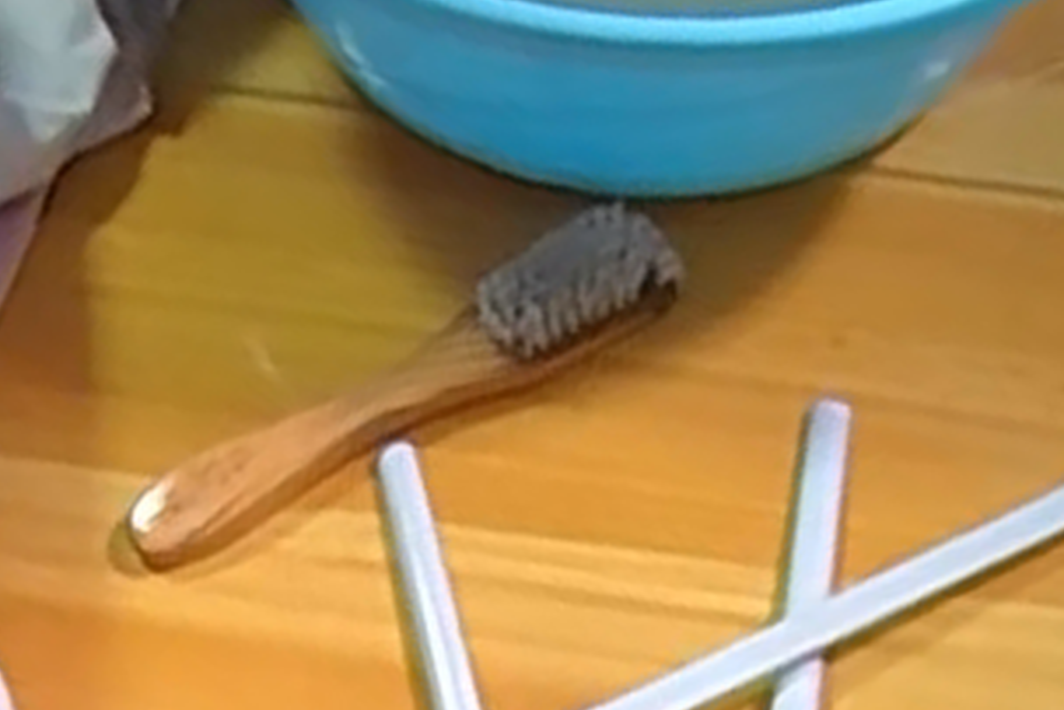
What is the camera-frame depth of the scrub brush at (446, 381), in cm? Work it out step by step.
Opposite edges: (122, 548), (667, 237)
True span parallel to the image plane ≈ 20.0 cm
Span in the image = √((667 − 122)² + (548 − 237)²) = 627 px
Focal length ≈ 2030 px
Depth = focal length × true span / span in the image = 2030 × 20.0 / 627 = 64.8 cm
